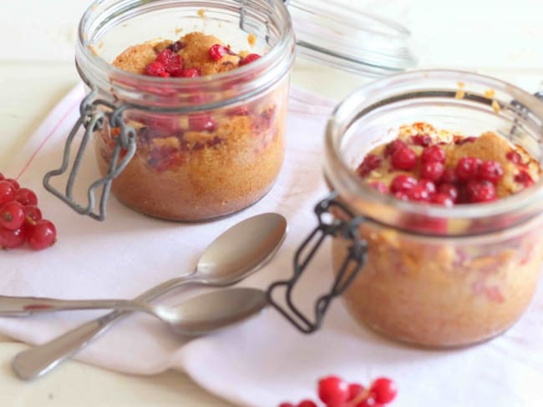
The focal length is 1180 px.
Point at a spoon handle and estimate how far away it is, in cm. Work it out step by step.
Pixel: (82, 335)
Edge pixels: (15, 372), (192, 273)
Size in pixels = √((192 - 15)² + (372 - 273)²) = 203 px
Actual size ≈ 8.7 cm
Depth = focal length · actual size / size in pixels = 1180 · 8.7 / 203 = 50.6 cm
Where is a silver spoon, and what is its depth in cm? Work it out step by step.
Pixel: (210, 271)
Edge pixels: (14, 371), (285, 226)
Size in pixels = √((285 - 14)² + (371 - 226)²) = 307 px
Actual size ≈ 14.1 cm
Depth = focal length · actual size / size in pixels = 1180 · 14.1 / 307 = 54.2 cm
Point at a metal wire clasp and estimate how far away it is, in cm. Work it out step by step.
Pixel: (304, 260)
Edge pixels: (294, 325), (347, 210)
Size in pixels = √((347 - 294)² + (325 - 210)²) = 127 px
Actual size ≈ 5.1 cm
Depth = focal length · actual size / size in pixels = 1180 · 5.1 / 127 = 47.4 cm
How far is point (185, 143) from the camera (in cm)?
54.5
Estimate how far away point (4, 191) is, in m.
0.562
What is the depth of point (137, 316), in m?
0.526
